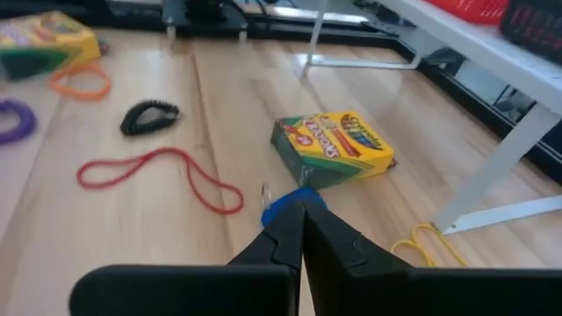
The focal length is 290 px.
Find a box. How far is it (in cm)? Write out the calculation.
Pixel: (330, 147)
Endpoints: (281, 155), (386, 142)
Apparent size = sqrt((386 - 281)^2 + (155 - 142)^2) = 106 px
True size ≈ 10.3 cm
Distance = focal length * true size / apparent size = 290 * 10.3 / 106 = 28.2 cm
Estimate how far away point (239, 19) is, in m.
0.45
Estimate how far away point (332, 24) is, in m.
0.54
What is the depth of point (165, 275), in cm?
3.4
